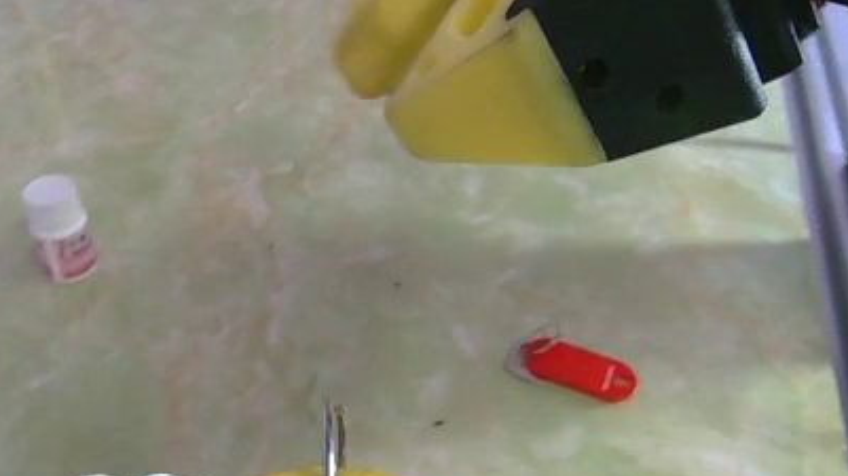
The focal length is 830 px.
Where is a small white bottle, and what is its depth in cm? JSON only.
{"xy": [56, 216], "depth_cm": 40.3}
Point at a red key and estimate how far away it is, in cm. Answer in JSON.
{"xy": [540, 358], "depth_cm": 36.9}
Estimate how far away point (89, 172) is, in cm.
50.3
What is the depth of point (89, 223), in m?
0.464
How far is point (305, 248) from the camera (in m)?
0.441
